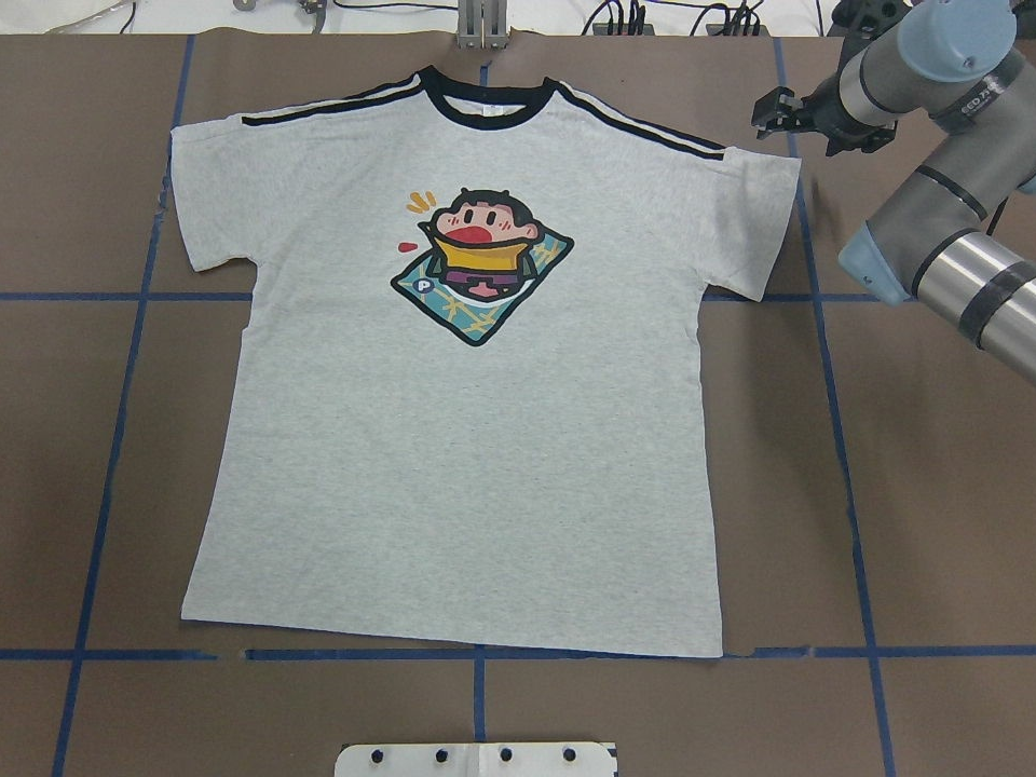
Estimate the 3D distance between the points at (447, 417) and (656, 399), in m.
0.237
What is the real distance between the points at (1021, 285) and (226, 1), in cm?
116.7
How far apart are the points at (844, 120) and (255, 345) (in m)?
0.678
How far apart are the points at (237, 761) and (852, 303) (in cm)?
83.0
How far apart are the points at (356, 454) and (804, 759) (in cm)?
54.3
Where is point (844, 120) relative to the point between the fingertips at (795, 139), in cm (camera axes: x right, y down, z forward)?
-1.2, 3.2, -15.6
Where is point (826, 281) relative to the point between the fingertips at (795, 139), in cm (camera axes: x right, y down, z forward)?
3.1, 17.5, -1.3
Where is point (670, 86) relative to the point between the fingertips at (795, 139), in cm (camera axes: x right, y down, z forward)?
-13.2, -10.2, 9.4
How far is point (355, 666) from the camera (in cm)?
75.7
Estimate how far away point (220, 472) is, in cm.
81.9
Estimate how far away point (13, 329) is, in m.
0.879
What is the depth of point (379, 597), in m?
0.769
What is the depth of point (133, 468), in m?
0.820
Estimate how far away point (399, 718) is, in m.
0.734
